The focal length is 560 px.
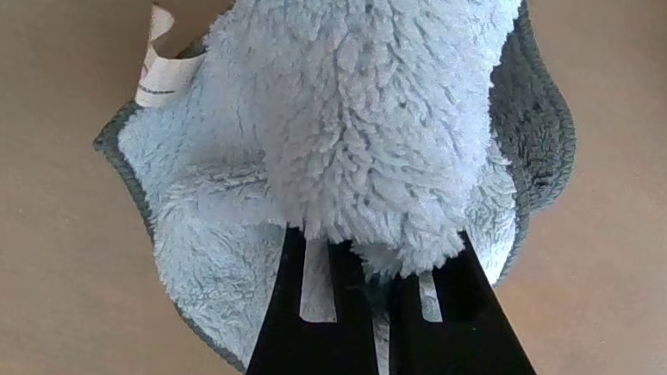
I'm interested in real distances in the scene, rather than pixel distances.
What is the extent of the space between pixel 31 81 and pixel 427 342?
19.2cm

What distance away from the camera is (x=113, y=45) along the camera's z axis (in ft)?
0.706

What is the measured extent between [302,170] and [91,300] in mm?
176

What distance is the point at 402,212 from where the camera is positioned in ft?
0.315

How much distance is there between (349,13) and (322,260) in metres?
0.044

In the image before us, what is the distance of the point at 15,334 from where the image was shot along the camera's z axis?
0.228 m

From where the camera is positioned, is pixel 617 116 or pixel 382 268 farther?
pixel 617 116

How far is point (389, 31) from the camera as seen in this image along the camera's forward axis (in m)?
0.097

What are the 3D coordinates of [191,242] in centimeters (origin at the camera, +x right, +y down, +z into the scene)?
(-3.4, 1.3, 13.3)

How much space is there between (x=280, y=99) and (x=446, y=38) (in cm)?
3.2

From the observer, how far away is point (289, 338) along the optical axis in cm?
8.4

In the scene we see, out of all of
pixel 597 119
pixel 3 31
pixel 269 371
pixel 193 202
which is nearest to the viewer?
pixel 269 371

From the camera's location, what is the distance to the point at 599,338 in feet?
1.240

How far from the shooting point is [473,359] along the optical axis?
81mm

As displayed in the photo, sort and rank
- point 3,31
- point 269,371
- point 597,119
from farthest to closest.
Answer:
point 597,119 > point 3,31 > point 269,371

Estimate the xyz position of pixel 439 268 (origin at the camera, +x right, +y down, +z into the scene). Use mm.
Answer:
(18, 14, 99)

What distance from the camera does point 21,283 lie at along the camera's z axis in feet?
0.740

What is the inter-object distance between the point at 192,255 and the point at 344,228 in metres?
0.053

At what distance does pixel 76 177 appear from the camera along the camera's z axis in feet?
0.735

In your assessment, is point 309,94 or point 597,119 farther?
point 597,119

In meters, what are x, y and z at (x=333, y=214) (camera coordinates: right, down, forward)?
(0.000, 0.005, 0.097)

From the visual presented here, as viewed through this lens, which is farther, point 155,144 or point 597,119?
point 597,119

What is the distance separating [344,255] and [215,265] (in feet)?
0.154
